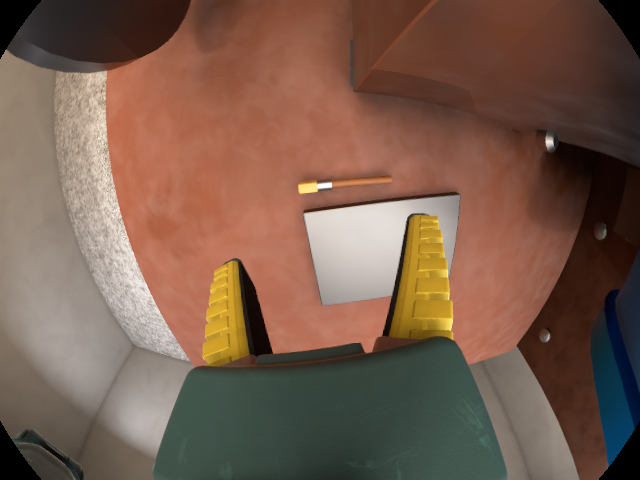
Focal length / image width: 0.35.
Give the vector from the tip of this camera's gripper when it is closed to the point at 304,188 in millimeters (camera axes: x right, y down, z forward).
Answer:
(-21, -71, 118)

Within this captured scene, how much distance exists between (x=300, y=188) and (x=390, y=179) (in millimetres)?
110

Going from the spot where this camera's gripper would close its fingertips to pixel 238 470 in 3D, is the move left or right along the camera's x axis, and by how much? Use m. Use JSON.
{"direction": "left", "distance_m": 0.019}

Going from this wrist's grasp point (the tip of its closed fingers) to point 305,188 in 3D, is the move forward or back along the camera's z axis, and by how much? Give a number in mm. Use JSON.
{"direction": "forward", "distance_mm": 118}

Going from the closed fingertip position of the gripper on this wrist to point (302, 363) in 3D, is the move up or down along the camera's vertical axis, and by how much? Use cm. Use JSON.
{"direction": "down", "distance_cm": 2.1}

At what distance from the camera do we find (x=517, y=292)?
0.371 metres

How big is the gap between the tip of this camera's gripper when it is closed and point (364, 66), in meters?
0.164

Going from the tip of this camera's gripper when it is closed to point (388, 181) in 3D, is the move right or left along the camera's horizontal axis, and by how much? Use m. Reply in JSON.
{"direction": "right", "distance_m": 0.081}

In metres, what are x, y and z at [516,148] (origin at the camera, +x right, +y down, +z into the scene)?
(0.313, -0.146, 0.233)

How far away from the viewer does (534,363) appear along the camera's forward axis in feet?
1.320

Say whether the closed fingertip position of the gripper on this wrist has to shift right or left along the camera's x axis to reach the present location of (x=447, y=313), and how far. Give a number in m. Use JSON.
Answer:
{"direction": "right", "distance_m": 0.036}

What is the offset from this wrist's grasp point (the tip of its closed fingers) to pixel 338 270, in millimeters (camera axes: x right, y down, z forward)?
(24, 33, 174)

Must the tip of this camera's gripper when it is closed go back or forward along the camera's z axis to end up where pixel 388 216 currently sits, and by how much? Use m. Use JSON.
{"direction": "forward", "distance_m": 0.137}

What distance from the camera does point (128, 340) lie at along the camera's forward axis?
1771mm

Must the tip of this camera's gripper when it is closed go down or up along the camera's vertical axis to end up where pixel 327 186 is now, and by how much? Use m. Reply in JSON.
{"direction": "up", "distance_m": 0.074}

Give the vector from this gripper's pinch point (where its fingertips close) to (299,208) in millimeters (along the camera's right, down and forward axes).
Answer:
(-30, -52, 147)

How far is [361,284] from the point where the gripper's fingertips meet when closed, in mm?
204

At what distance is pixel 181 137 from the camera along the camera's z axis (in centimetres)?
23.8
